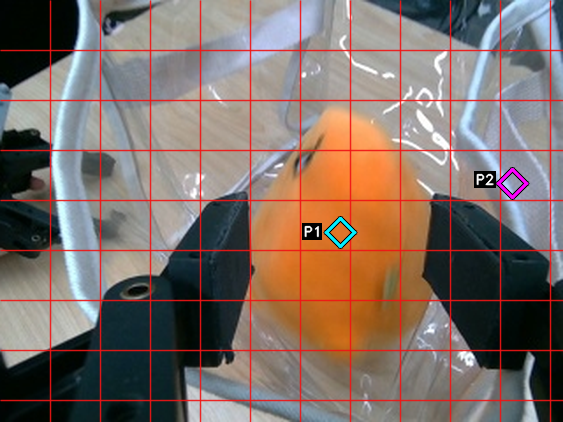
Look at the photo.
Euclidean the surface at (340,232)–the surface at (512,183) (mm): 78
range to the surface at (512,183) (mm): 159
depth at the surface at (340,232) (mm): 179
